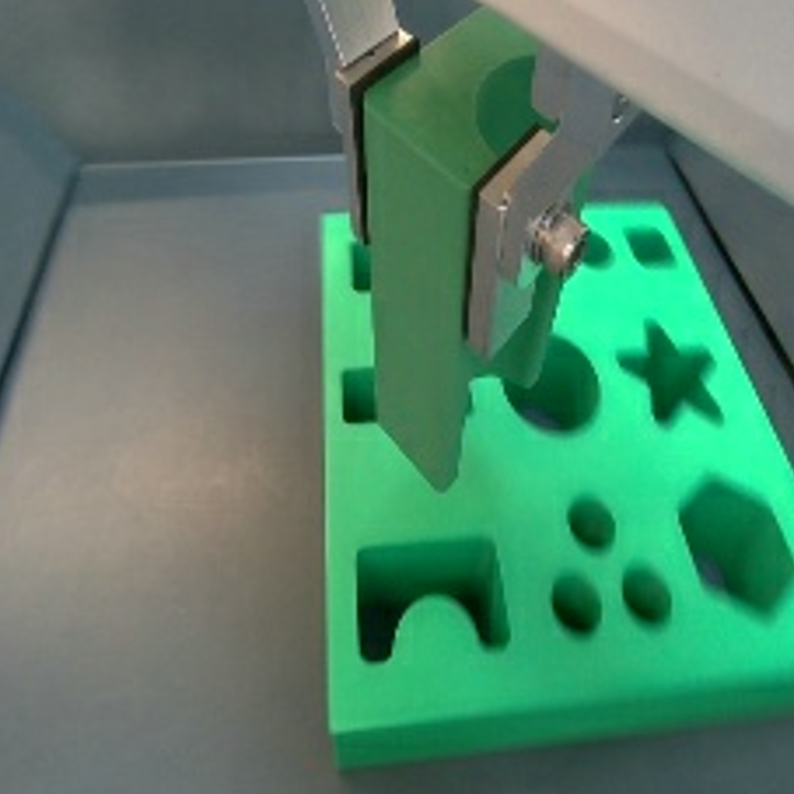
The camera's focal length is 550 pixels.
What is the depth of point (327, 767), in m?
0.239
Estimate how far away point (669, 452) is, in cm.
26.9
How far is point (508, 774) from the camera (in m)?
0.242
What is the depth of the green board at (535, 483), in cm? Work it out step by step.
True span ~ 22.6 cm
Opposite edges: (328, 492), (793, 473)
Apparent span = sqrt((793 - 328)**2 + (492 - 473)**2) = 465 px
Depth = focal length * true span / apparent span = 550 * 22.6 / 465 = 26.7 cm
